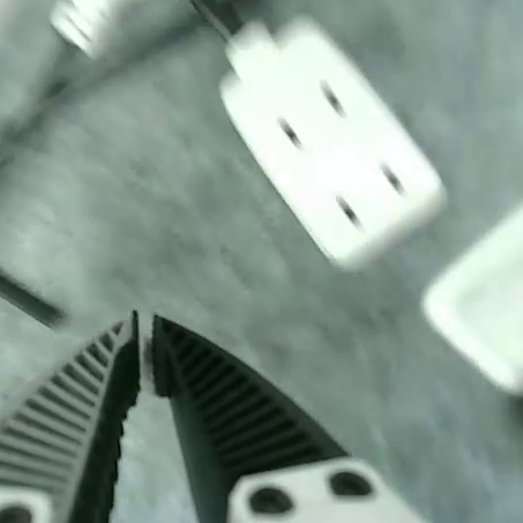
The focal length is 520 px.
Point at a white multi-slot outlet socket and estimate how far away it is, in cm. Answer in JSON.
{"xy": [329, 142], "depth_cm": 11.8}
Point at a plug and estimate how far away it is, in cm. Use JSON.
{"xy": [96, 7], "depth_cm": 13.5}
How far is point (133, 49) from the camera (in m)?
0.14
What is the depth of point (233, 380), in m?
0.10
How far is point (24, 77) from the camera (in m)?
0.15
